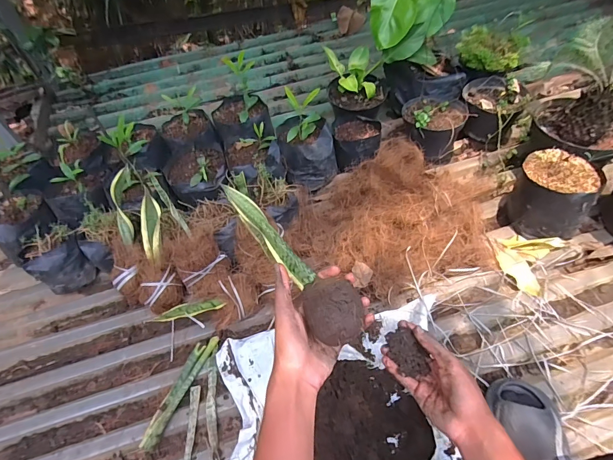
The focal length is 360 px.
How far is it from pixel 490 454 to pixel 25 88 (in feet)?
6.064

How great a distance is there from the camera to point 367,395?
26.45 inches

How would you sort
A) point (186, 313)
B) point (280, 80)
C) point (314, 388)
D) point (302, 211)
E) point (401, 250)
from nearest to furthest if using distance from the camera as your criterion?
point (314, 388) → point (186, 313) → point (401, 250) → point (302, 211) → point (280, 80)

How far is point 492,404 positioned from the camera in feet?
2.033

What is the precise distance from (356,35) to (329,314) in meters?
1.466

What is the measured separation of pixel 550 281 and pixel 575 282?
0.056m

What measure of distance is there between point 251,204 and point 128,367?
1.682 feet

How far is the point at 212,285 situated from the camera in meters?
0.738

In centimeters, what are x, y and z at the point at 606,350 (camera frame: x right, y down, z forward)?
(57.1, 23.0, 69.1)

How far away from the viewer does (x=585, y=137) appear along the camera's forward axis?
841mm

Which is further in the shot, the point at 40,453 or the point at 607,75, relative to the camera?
the point at 607,75

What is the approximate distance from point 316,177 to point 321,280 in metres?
0.596

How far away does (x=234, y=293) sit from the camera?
75.3 cm

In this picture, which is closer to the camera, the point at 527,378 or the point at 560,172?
the point at 527,378

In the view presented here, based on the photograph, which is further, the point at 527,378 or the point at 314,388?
the point at 527,378

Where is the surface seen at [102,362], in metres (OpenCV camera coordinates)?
(-0.430, 0.279, 0.764)

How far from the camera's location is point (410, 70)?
111.7 cm

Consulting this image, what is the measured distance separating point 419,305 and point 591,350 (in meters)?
0.351

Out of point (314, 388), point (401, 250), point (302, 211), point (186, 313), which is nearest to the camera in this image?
point (314, 388)

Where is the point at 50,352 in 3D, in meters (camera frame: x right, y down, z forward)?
(-0.567, 0.270, 0.802)

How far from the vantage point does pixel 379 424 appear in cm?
65.1

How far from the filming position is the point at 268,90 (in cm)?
134.5

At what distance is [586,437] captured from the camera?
0.613 m
